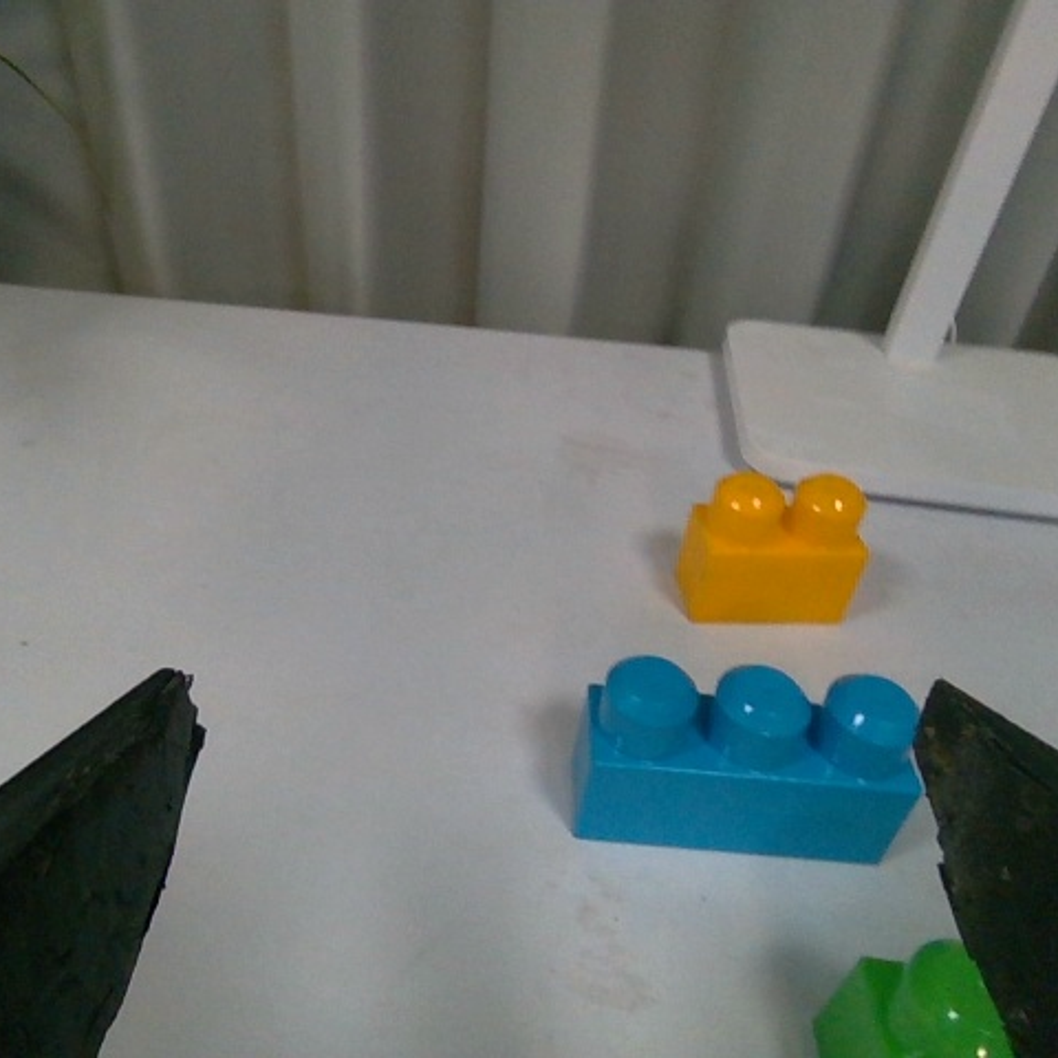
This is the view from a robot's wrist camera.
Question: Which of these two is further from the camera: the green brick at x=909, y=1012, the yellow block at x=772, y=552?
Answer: yellow block

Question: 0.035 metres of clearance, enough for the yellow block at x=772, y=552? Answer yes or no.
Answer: no

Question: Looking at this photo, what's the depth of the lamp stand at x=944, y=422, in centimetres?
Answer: 47.5

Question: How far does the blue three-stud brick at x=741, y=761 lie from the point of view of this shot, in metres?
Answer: 0.251

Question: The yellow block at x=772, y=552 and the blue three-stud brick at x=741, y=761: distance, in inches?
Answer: 4.4

